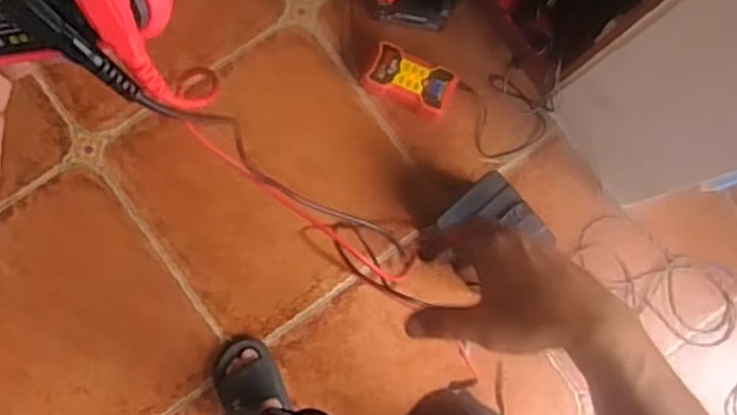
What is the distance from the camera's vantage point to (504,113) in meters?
1.388

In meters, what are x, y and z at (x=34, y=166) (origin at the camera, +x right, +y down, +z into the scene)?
(-0.613, -0.075, 1.323)

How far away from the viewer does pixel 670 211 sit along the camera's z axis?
138.7 centimetres

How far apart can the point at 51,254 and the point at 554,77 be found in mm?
972

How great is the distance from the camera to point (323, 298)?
1334 millimetres

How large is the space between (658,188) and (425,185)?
44.0cm

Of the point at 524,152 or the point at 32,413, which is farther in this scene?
the point at 524,152

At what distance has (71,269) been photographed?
1.310m

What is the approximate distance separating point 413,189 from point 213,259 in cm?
40.1

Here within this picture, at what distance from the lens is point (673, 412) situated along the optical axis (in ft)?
1.353

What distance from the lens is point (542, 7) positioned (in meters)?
1.267

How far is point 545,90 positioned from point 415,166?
0.927 ft

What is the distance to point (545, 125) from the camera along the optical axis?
1.392 metres

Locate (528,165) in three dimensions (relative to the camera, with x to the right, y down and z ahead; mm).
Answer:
(312, -81, 1402)

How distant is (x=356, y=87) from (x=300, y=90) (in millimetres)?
108

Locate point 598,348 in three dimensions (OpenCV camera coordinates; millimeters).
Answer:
(133, 81, 415)

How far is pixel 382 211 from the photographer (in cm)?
137.2

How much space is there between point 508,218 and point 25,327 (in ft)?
2.862

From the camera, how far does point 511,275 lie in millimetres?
444
